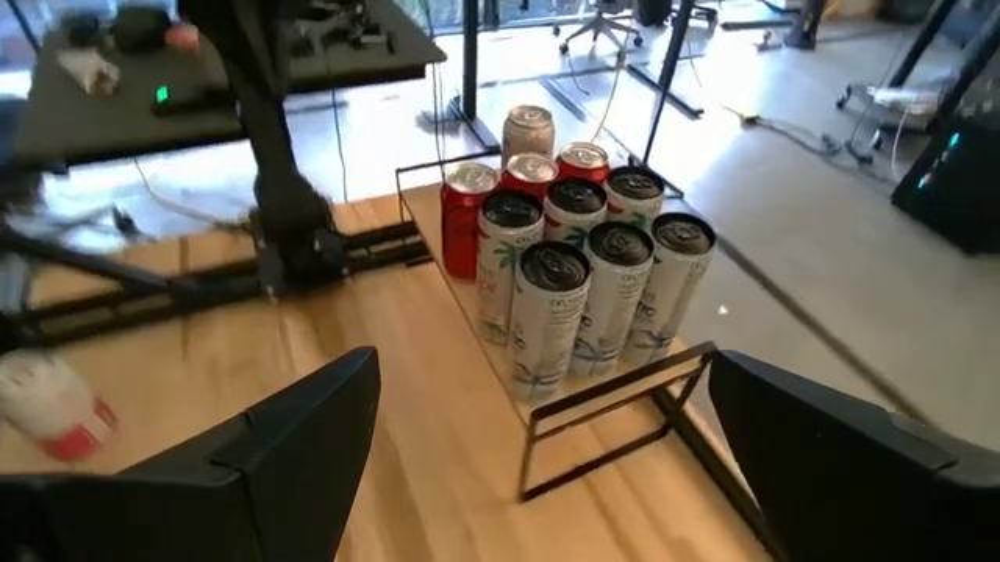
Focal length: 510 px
Q1. how far in front of the tool tip is the red can seen at column 474, row 178, along the approach
Give it in inches.
A1. about 16.8 in

Q2. Is the red can seen at column 474, row 178 leftwards compared to the claw?
A2. yes

Q3. What's the distance between the gripper's fingertips and the canned beverage seen at column 511, row 225? Give it in inches.
A3. about 12.4 in

